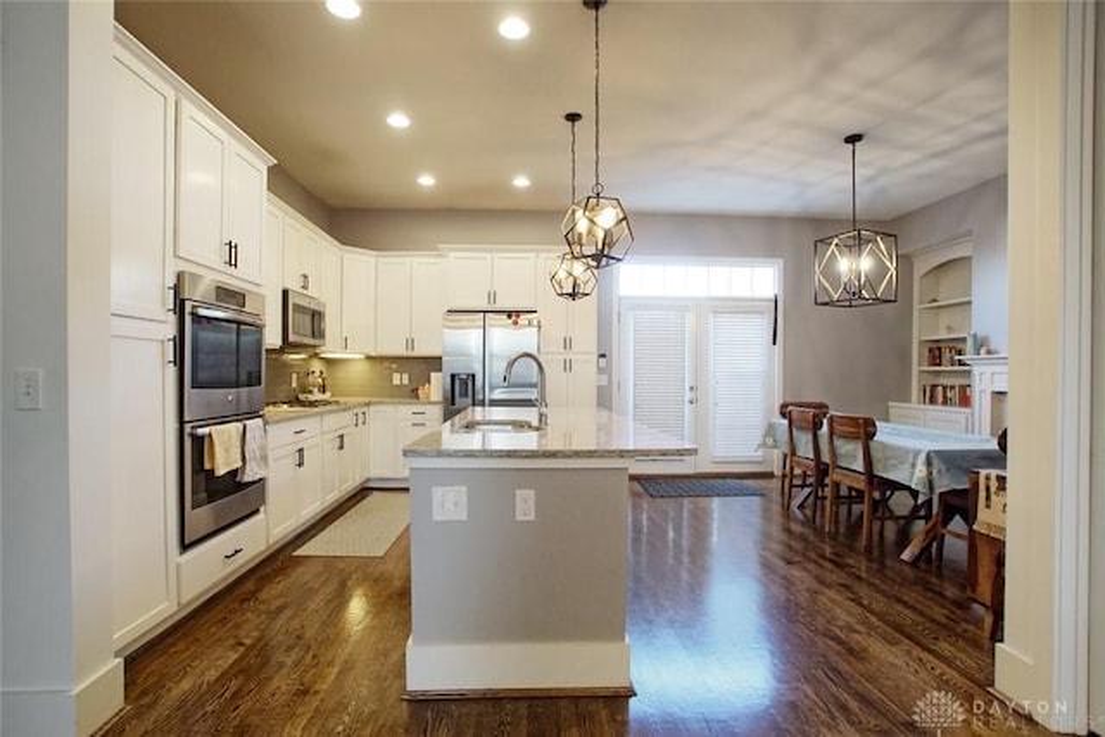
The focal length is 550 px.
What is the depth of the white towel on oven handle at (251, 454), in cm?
296.7
